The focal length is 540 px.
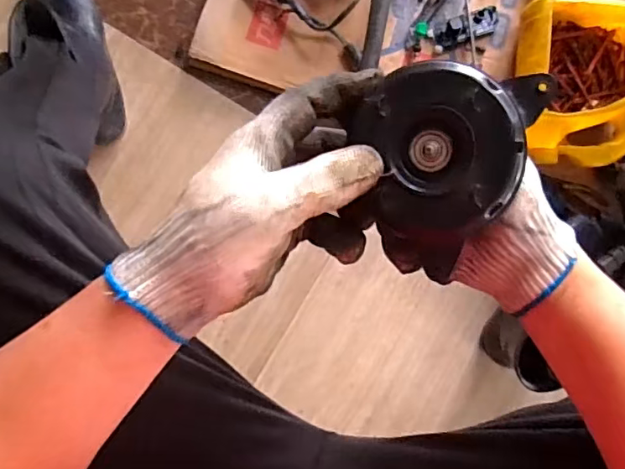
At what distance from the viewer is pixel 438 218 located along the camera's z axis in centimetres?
28.3

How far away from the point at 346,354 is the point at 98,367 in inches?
20.73

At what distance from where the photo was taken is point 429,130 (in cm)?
27.0

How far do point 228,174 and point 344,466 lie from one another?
0.253 meters

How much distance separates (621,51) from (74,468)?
0.821m

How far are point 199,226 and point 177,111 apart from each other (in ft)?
1.849

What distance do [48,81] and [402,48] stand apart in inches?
18.64

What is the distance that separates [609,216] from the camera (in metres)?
0.763

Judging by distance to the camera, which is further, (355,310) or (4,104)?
(355,310)

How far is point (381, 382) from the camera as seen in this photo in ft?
2.524

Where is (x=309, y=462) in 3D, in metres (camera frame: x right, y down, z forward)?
(0.000, 0.167, 0.408)

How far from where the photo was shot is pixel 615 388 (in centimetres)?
29.1

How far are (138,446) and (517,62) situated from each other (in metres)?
0.657

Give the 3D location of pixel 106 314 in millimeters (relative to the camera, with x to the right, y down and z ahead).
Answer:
(-96, 37, 268)

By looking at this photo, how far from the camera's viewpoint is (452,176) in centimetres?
26.7

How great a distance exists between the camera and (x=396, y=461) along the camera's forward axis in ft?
1.328

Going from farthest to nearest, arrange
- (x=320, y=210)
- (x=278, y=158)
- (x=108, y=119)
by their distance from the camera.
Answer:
1. (x=108, y=119)
2. (x=278, y=158)
3. (x=320, y=210)

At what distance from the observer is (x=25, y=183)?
1.076ft

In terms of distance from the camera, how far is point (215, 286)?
0.263 metres

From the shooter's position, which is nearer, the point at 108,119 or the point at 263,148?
the point at 263,148

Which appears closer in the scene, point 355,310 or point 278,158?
point 278,158

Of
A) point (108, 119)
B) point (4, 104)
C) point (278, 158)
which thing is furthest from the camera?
point (108, 119)

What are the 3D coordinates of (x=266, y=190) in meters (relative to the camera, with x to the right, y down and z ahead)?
(-0.021, -0.021, 0.254)
